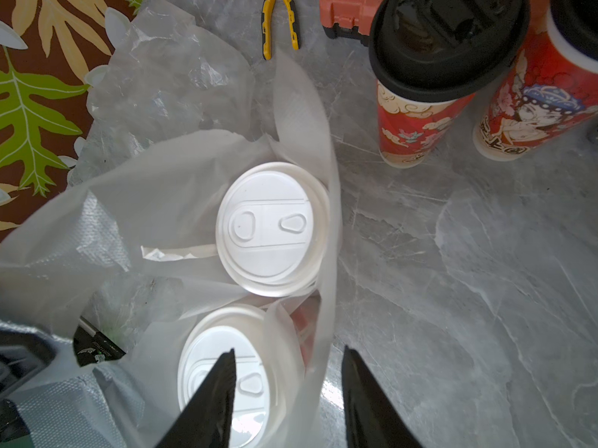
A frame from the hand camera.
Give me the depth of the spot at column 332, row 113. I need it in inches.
Estimated at 14.1 inches.
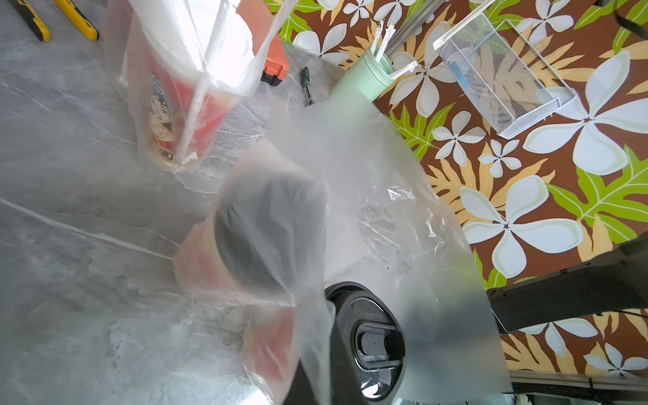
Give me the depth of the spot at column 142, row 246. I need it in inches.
Estimated at 9.9 inches.
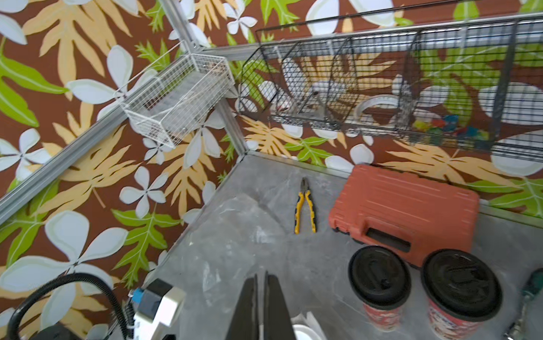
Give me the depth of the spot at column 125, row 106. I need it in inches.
Estimated at 23.6 inches.
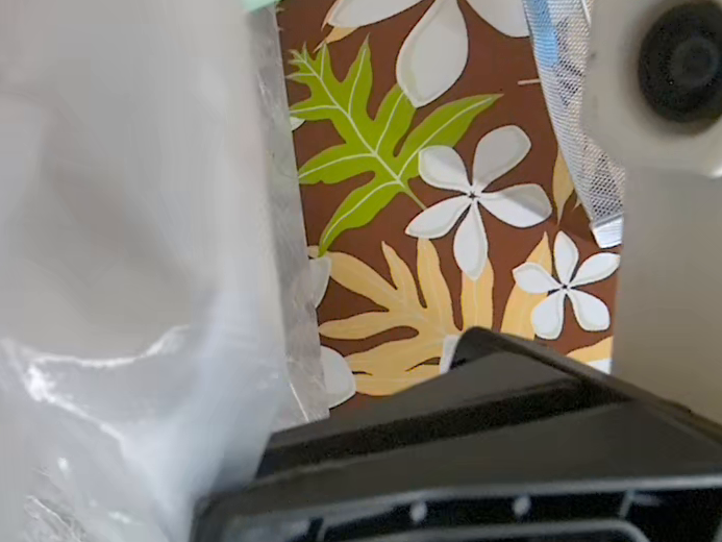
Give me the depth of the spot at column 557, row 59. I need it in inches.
Estimated at 27.0 inches.
